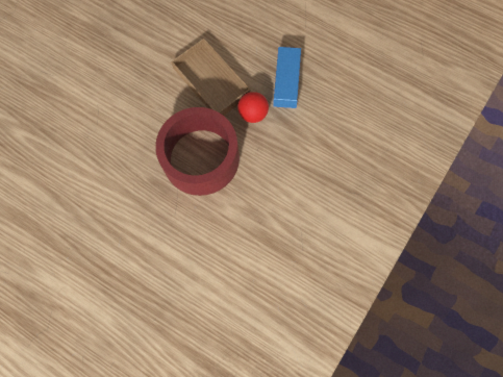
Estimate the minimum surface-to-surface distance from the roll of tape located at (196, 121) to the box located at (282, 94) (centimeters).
about 6.7 cm
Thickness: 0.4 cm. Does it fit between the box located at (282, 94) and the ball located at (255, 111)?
yep
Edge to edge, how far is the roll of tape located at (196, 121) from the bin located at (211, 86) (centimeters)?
about 0.8 cm
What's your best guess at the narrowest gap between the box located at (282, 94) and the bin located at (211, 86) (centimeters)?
about 3.0 cm
